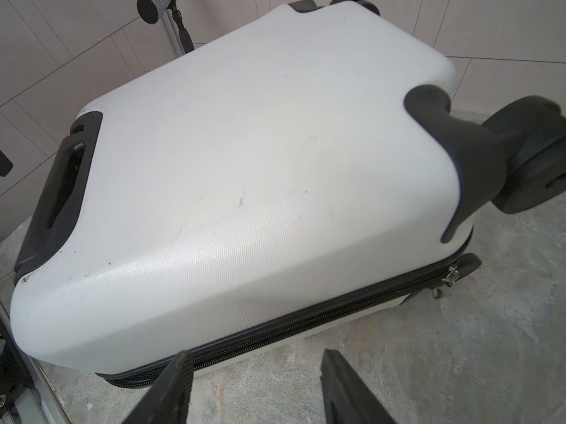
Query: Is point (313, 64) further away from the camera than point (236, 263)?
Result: Yes
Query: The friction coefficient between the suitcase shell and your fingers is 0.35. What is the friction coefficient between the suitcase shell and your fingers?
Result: 0.35
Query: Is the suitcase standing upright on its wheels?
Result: No, it's lying down.
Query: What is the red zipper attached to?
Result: The zipper is black, not red; it's on the suitcase.
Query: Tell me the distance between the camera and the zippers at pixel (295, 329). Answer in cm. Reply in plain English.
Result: The zippers at pixel (295, 329) have a depth from the camera of 18.6 cm.
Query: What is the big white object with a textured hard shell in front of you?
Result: A suitcase.
